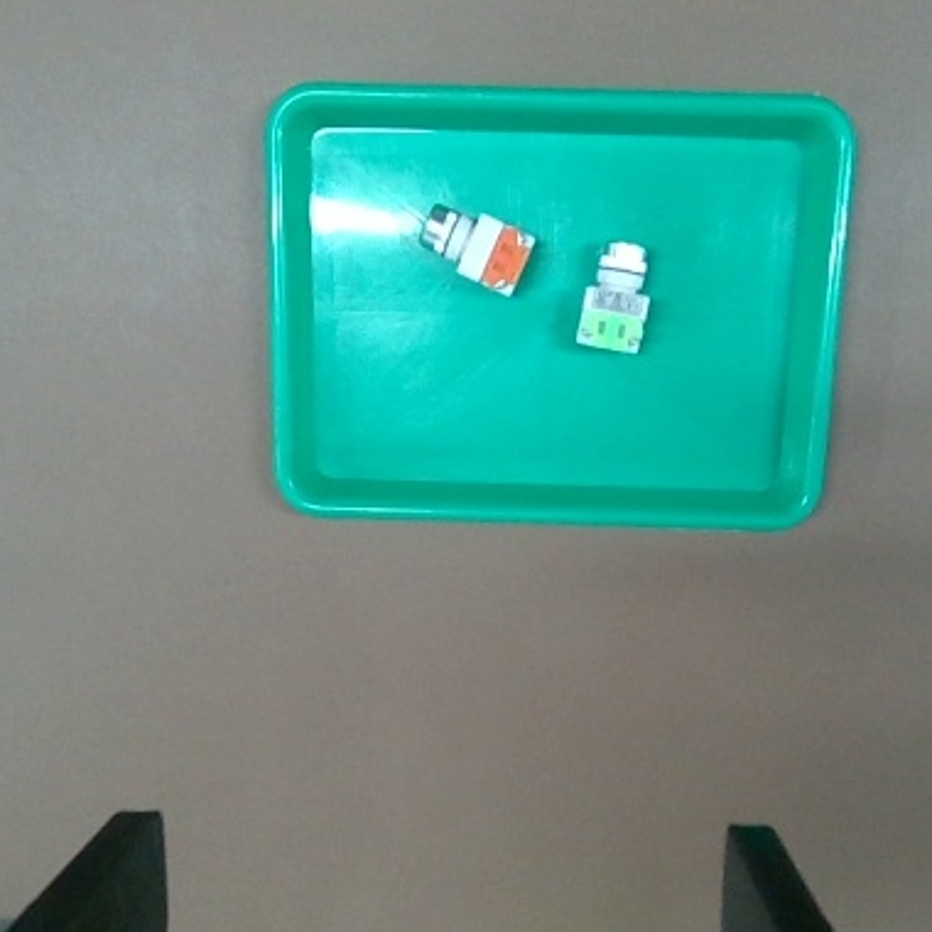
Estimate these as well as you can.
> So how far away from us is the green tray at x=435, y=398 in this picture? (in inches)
23.6 in.
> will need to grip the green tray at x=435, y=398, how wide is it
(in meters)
0.334 m.
